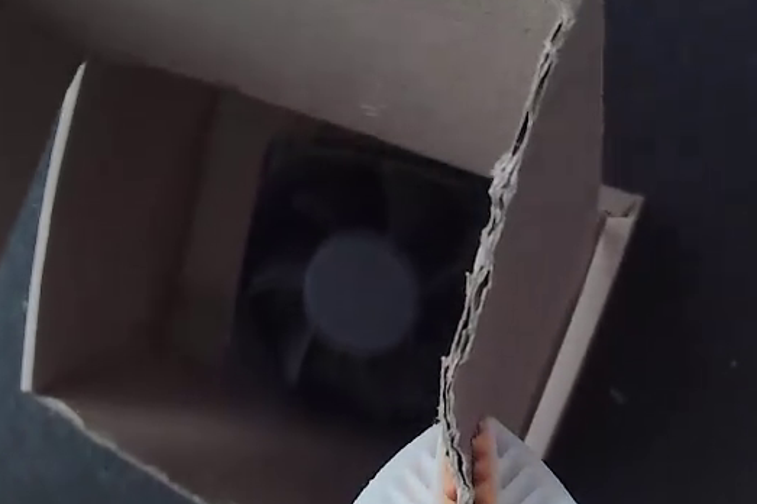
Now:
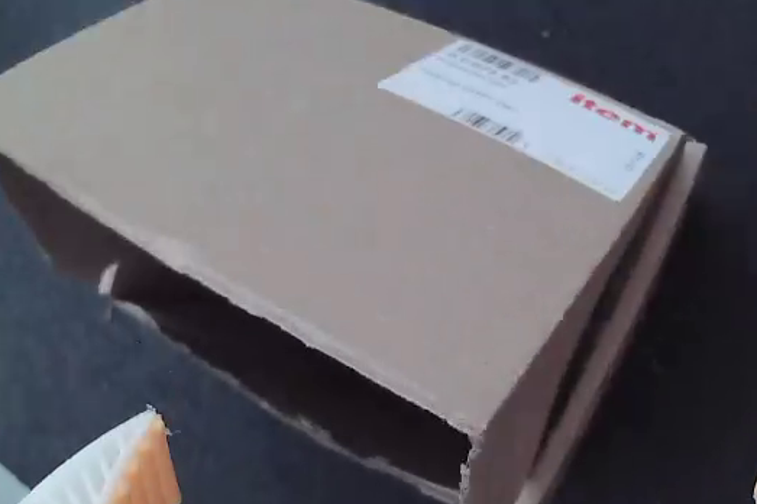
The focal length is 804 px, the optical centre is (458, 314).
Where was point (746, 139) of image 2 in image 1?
[700, 122]
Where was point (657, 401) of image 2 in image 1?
[624, 424]
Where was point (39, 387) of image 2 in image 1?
[1, 448]
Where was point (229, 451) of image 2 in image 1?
[189, 502]
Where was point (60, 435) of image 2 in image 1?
[29, 493]
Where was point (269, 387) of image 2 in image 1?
[202, 478]
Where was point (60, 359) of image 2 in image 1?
[14, 420]
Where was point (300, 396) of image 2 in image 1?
[235, 482]
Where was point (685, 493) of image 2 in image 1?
out of view
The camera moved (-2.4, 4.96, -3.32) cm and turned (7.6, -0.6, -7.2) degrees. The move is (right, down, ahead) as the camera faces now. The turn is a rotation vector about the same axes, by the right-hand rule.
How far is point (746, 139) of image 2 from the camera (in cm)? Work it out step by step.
Same point in image 1: (700, 122)
Lens distortion: too large to triangulate
Estimated depth ≈ 29.5 cm
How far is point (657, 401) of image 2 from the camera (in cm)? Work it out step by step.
Same point in image 1: (624, 424)
Lens distortion: too large to triangulate
Estimated depth ≈ 30.8 cm
